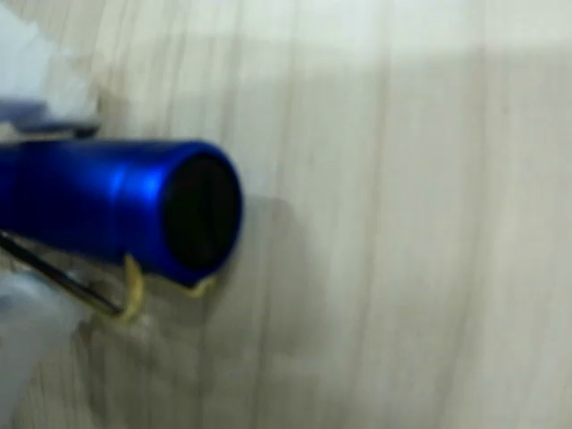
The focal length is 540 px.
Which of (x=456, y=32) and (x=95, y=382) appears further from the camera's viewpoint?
(x=95, y=382)

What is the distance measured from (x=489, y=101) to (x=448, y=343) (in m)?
0.019

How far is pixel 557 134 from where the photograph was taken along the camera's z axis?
3.4cm

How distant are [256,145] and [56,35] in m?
0.044

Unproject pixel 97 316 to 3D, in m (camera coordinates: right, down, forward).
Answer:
(-0.026, 0.011, 0.060)

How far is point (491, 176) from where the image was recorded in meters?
0.038

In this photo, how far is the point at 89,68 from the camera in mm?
62

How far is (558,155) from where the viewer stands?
3.4cm

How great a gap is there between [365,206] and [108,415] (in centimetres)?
4.5

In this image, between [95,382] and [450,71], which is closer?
[450,71]

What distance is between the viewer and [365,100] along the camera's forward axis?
1.68 inches

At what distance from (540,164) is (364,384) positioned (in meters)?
0.023

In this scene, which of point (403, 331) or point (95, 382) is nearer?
point (403, 331)

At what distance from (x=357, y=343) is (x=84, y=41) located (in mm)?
53

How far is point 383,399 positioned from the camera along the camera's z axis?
0.042 m

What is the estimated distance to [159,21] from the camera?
5.5cm

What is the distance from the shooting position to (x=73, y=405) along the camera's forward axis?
6.6 centimetres

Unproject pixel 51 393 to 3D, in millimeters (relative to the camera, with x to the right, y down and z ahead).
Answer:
(-40, 26, 69)

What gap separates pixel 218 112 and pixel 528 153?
0.030 m

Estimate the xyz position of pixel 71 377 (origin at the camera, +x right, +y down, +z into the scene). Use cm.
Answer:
(-3.4, 2.1, 6.5)

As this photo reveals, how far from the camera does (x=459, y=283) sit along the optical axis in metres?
0.039
